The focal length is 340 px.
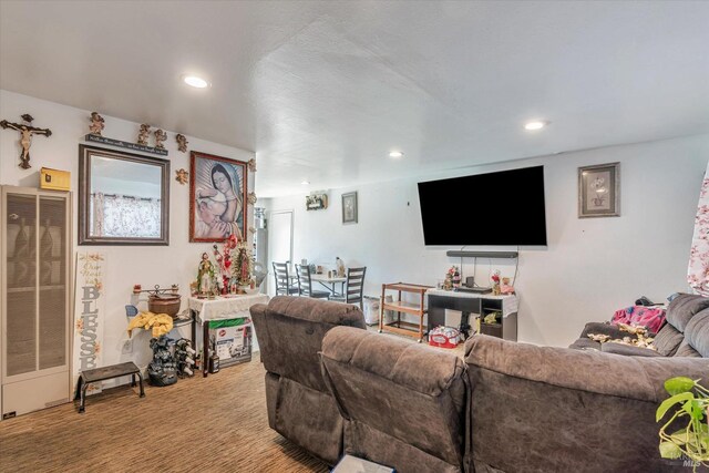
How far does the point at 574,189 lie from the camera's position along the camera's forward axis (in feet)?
12.8

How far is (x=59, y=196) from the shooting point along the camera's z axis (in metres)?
2.62

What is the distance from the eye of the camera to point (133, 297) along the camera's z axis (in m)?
3.10

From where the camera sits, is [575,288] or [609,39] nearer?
[609,39]

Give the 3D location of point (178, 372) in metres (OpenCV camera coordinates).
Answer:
(-1.68, 1.30, 3.26)

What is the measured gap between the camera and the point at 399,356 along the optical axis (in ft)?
4.33

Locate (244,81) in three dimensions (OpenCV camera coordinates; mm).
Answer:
(-727, -1022, 2248)

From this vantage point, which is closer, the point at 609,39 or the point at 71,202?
the point at 609,39

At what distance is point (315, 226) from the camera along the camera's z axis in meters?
6.84

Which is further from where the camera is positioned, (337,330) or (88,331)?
(88,331)

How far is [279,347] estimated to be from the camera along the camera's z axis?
2.04 meters

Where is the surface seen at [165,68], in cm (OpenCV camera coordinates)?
(-116, -103, 209)

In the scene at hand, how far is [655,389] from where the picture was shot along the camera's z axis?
0.98m

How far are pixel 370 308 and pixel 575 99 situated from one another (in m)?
4.00

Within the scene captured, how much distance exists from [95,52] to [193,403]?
2519 mm

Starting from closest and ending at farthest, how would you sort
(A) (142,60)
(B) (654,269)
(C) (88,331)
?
(A) (142,60) < (C) (88,331) < (B) (654,269)

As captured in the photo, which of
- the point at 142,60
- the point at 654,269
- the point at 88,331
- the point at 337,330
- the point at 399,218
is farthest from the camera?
the point at 399,218

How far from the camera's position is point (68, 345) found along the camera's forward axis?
2.64 m

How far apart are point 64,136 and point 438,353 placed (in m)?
3.25

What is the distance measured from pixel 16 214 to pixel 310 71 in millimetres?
2345

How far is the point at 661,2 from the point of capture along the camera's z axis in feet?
4.77

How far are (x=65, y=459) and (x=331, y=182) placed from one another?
4.65 meters

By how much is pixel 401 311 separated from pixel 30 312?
4001 mm
